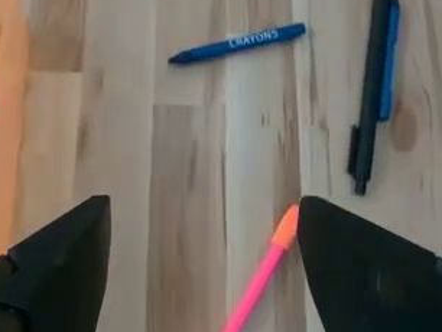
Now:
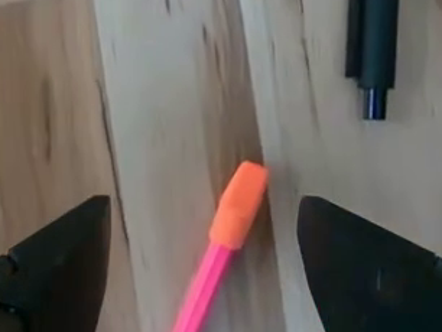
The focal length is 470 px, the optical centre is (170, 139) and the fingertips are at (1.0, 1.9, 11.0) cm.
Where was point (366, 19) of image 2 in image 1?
[359, 146]
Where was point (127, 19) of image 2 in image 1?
[241, 124]
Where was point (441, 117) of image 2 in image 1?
[392, 201]
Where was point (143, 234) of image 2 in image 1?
[234, 238]
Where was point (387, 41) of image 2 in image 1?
[368, 158]
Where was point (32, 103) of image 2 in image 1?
[185, 158]
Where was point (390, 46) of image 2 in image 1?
[370, 161]
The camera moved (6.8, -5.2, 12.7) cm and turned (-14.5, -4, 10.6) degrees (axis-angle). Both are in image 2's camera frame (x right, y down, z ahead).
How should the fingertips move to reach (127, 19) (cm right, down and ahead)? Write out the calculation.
Match in image 1: (241, 124)
Lens distortion: small
Corrected for the turn = (241, 124) rotated by (14.5, 4, -10.6) degrees = (263, -16)
Parallax in x = 263 − 127 = 136 px
Pixels from centre = 263 − 170 = 93 px
Depth = (focal length × move right − pixels from centre × move ahead) / parallax = (470 × 6.8 − 93 × 12.7) / 136 = (3196 − 1181.1) / 136 = 2014.9 / 136 = 14.8 cm
Right of the camera = (x − centre x) × depth / focal length = (127 − 170) × 14.8 / 470 = -1.4 cm
Down from the camera = (y − centre y) × depth / focal length = (19 − 139) × 14.8 / 470 = -3.8 cm
Offset = (right, down, depth) − fingertips = (-1.4, -3.8, 14.8) − (1.0, 1.9, 11.0) = (-2.4, -5.7, 3.8) cm
Between the fingers? no
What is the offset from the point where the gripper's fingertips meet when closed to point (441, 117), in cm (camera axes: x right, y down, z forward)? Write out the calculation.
Match in image 1: (392, 201)
Lens distortion: small
Corrected for the turn = (392, 201) rotated by (14.5, 4, -10.6) degrees = (433, 35)
Parallax in y = 35 − 117 = -82 px
Pixels from centre = 35 − 139 = -104 px
Depth = (focal length × move down − pixels from centre × move ahead) / parallax = (470 × (-5.2) − (-104) × 12.7) / (-82) = (-2444 − (-1320.8)) / (-82) = -1123.2 / (-82) = 13.7 cm
Right of the camera = (x − centre x) × depth / focal length = (441 − 170) × 13.7 / 470 = 7.9 cm
Down from the camera = (y − centre y) × depth / focal length = (117 − 139) × 13.7 / 470 = -0.6 cm
Offset = (right, down, depth) − fingertips = (7.9, -0.6, 13.7) − (1.0, 1.9, 11.0) = (6.9, -2.5, 2.7) cm
Between the fingers? no
